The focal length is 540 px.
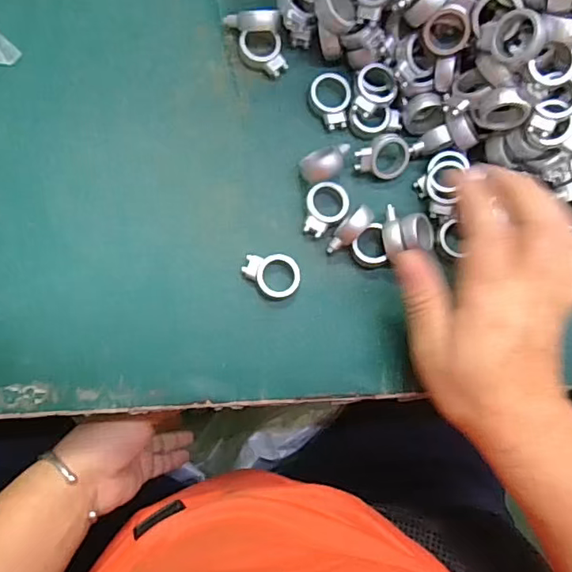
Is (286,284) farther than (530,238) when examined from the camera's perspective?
Yes

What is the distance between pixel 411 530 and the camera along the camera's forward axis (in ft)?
1.247

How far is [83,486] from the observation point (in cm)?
33.7

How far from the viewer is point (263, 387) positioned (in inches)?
12.52

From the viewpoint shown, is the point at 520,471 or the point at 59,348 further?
the point at 59,348

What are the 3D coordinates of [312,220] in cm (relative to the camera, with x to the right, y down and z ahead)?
(1.6, -3.9, 32.9)

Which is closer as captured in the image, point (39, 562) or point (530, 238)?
point (530, 238)

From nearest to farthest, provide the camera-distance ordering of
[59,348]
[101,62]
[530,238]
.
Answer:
1. [530,238]
2. [59,348]
3. [101,62]

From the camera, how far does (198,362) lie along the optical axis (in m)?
0.314

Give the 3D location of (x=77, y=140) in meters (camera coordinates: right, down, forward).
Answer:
(-0.126, -0.087, 0.327)

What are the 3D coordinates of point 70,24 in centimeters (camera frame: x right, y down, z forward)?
(-13.2, -15.9, 33.7)

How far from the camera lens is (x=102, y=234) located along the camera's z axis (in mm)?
319

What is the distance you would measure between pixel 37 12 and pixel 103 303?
0.181 metres

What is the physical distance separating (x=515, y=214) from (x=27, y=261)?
0.267 m

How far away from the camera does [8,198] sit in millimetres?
315

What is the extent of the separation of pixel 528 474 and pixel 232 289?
7.46 inches

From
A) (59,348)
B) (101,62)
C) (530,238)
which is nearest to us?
(530,238)

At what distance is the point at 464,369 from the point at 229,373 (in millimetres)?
132

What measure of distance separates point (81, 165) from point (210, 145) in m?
0.077

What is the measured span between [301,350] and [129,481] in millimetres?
163

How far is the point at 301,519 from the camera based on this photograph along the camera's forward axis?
0.310 meters

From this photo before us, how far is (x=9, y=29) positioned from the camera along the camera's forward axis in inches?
12.86

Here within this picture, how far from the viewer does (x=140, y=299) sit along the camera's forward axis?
31.5cm
